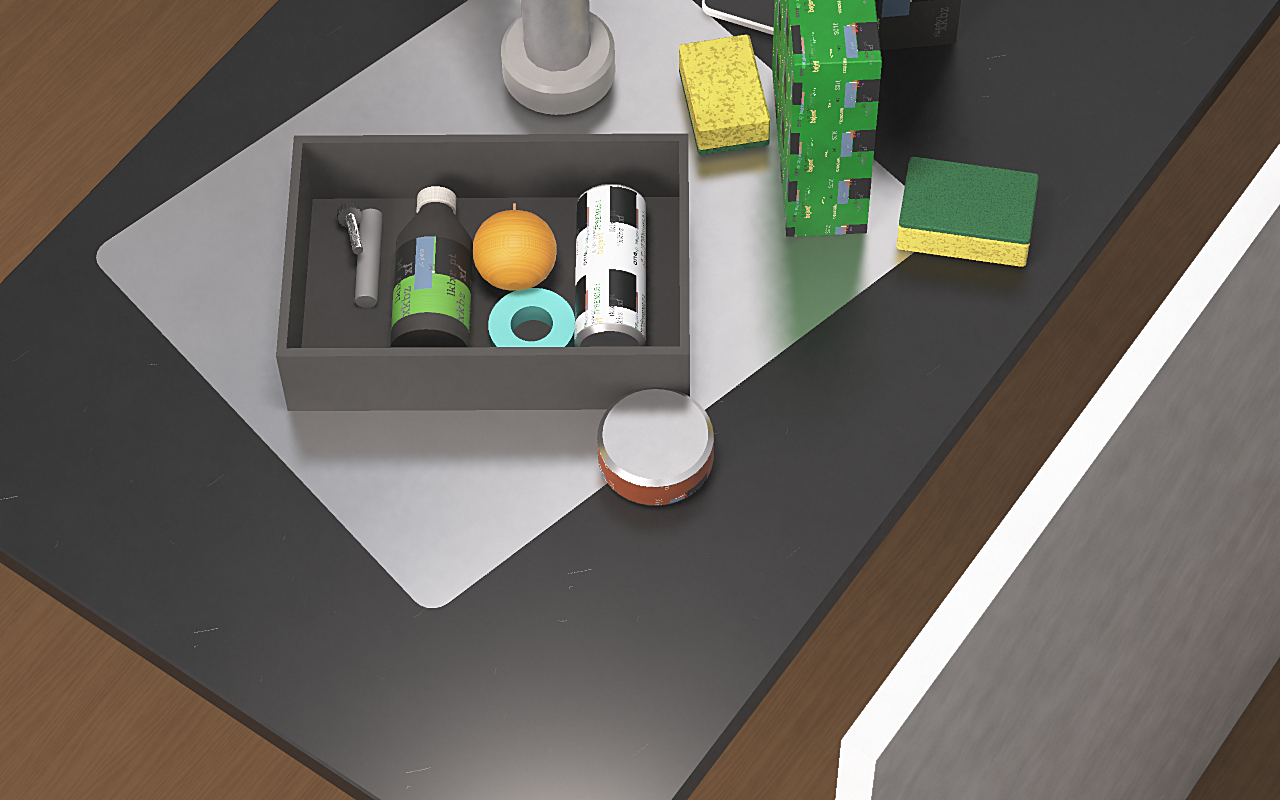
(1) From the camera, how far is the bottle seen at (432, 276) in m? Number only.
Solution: 2.21
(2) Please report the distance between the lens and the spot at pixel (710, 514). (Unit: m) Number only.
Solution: 2.17
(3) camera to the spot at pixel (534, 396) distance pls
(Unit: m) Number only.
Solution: 2.20
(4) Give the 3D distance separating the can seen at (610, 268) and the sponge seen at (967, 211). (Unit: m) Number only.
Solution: 0.28
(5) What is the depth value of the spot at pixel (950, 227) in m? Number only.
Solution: 2.26
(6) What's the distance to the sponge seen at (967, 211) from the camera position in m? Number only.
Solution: 2.26
